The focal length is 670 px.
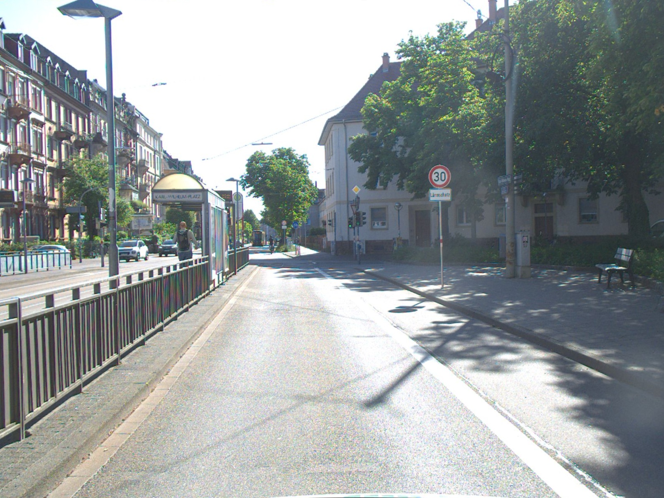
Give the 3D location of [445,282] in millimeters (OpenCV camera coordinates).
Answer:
(3306, 925, 19414)

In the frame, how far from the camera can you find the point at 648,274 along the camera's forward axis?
51.9 feet

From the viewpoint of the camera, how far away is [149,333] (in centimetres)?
917

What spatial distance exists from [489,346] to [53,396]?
5.73 meters

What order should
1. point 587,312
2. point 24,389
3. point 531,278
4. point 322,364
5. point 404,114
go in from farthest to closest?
1. point 404,114
2. point 531,278
3. point 587,312
4. point 322,364
5. point 24,389

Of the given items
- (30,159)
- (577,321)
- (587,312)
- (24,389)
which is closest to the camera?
(24,389)

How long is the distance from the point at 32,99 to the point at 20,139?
4.44 m

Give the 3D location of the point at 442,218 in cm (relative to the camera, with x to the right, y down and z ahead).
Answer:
(780, -203, 4696)

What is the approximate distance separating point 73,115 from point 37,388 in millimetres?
73754

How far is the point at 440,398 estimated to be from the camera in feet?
20.7

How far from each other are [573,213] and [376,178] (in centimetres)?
1370

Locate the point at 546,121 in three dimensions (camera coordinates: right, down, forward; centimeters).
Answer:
(686, -388, 2113)

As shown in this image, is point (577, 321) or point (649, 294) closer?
point (577, 321)

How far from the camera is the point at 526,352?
869 centimetres

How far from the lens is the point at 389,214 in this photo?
5237 cm

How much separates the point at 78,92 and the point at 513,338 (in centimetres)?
7506

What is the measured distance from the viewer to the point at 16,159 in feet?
181

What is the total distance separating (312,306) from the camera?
1454cm

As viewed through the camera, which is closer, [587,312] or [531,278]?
[587,312]

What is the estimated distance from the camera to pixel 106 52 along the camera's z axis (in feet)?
26.1

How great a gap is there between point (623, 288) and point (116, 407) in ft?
39.2

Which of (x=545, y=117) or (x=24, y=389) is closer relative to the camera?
(x=24, y=389)

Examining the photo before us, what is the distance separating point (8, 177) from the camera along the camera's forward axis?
181 ft
